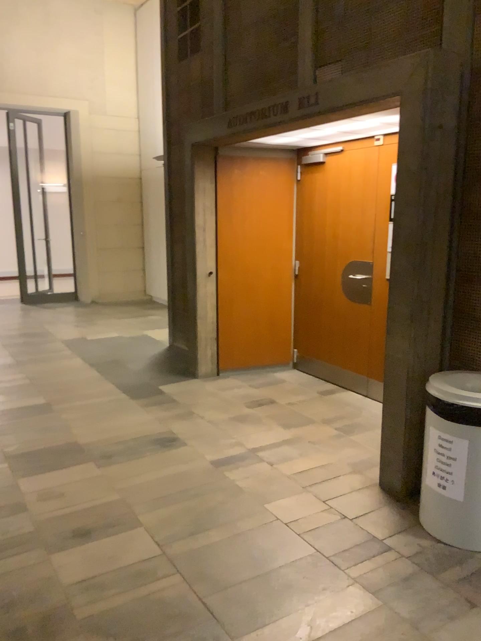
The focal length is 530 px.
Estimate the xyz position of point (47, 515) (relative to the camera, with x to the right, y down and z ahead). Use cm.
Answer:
(-96, 101, 268)

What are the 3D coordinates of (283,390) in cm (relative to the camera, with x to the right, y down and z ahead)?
(38, 67, 464)

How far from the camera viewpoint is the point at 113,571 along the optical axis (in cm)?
228

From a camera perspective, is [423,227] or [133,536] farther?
[423,227]

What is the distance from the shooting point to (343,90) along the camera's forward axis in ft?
10.0

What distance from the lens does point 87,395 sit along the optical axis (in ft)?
14.5

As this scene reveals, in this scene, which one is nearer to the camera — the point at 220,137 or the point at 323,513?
the point at 323,513

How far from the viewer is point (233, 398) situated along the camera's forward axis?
445 cm

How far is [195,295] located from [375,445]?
2192 mm

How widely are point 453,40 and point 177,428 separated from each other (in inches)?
114

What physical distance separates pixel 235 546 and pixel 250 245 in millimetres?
3051

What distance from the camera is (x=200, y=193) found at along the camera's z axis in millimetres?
4754

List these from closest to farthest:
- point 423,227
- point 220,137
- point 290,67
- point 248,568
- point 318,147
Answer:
point 248,568 < point 423,227 < point 290,67 < point 220,137 < point 318,147

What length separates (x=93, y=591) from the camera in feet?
7.09

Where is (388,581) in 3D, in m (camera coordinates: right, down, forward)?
(0.62, 1.11, 2.22)

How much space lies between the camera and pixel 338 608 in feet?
6.82

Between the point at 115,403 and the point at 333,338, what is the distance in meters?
1.99

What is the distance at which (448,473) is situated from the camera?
2.44 metres

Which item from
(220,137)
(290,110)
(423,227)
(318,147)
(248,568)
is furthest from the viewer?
(318,147)

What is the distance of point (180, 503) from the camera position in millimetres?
2812

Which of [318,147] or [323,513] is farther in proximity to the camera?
[318,147]

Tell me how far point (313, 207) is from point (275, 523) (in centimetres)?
308

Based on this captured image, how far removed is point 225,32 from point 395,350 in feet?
11.0
